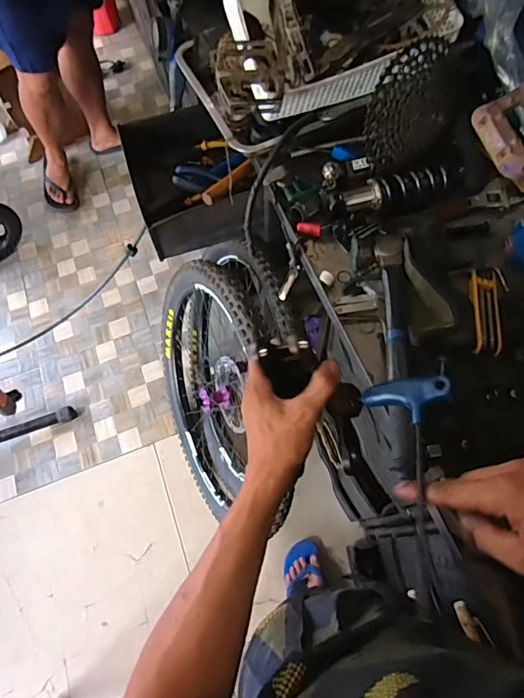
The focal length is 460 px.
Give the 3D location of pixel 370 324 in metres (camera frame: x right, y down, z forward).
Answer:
(0.157, -0.036, 0.674)

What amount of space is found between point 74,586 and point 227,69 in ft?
4.473

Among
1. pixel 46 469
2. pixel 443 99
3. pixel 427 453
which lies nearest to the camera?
pixel 427 453

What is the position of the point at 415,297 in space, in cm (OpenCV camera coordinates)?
(21.9, -7.5, 66.1)

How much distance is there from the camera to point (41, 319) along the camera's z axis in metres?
1.675

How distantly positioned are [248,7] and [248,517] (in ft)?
2.539

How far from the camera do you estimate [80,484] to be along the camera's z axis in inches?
57.09

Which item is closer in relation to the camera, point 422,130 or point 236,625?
point 236,625

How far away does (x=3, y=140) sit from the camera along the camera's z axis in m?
1.976

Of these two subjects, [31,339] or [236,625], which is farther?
[31,339]

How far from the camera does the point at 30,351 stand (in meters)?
1.629

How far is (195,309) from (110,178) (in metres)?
0.848

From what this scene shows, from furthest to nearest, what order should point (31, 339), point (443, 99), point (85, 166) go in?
1. point (85, 166)
2. point (31, 339)
3. point (443, 99)

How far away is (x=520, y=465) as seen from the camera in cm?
36.6

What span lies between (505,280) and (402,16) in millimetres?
422

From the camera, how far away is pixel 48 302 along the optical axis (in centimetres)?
170.4

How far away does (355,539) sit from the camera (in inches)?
52.36

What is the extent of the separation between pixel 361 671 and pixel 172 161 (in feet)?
3.470

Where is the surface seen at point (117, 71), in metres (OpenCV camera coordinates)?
(-0.692, -1.332, 2.148)

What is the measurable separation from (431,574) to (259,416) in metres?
0.492

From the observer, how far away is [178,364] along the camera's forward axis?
1.433 metres

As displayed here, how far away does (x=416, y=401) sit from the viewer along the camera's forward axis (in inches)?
17.17

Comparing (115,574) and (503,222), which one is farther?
(115,574)
